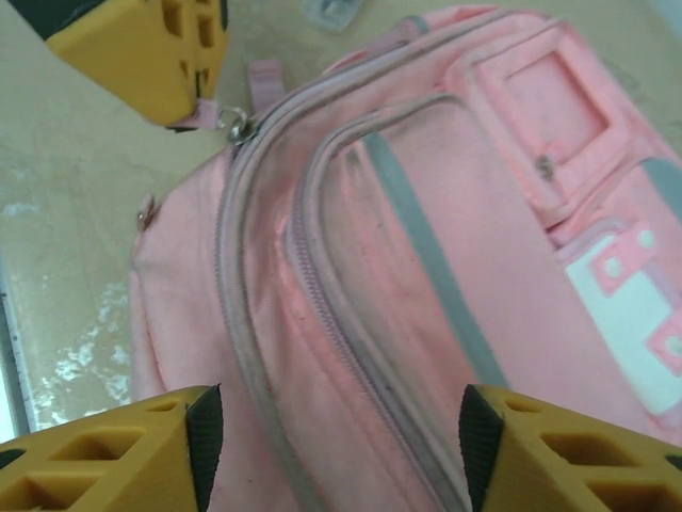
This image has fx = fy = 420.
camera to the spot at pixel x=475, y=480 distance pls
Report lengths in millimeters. 86 millimeters
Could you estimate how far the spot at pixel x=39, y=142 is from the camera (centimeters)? 26.7 centimeters
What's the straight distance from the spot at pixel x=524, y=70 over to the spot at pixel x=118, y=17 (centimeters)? 27.8 centimeters
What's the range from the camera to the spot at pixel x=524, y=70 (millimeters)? 298 millimeters
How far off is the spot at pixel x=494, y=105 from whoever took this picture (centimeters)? 27.1 centimeters
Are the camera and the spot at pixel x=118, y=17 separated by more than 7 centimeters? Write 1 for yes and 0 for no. 1
